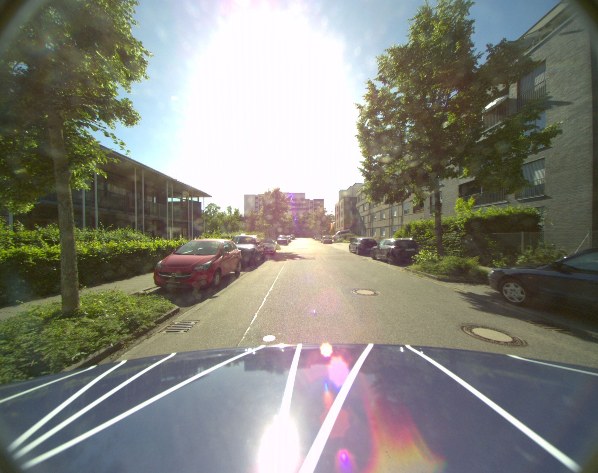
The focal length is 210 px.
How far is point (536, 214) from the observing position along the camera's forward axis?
10.6 meters

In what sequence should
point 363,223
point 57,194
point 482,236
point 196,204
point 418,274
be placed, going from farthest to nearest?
point 363,223 > point 196,204 > point 482,236 > point 418,274 > point 57,194

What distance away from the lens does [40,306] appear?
4894 mm

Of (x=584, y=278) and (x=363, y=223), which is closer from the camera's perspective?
(x=584, y=278)

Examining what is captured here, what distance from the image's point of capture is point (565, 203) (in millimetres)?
11530

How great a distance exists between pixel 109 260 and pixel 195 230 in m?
21.2

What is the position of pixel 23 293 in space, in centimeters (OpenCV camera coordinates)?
(-641, 126, 487)

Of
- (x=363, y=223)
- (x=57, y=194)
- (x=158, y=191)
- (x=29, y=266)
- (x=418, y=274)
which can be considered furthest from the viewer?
(x=363, y=223)

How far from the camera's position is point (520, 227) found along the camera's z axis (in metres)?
10.6

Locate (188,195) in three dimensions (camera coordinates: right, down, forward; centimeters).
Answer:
(-1260, -494, 2374)

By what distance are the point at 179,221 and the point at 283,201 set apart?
12.2 m

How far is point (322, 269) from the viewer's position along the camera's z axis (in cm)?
1038

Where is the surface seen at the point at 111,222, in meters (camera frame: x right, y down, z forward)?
(-18.39, -1.61, 20.43)

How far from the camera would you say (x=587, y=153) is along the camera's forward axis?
1066 cm

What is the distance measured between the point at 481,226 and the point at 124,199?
23.1 meters

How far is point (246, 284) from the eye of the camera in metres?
7.57

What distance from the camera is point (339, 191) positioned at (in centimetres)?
7102

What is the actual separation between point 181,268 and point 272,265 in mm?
7049

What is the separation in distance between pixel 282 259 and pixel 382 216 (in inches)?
1160

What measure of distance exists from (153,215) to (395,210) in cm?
3222

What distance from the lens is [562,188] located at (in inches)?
460

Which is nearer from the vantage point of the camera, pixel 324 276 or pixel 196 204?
pixel 324 276

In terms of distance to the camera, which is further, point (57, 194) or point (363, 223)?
point (363, 223)
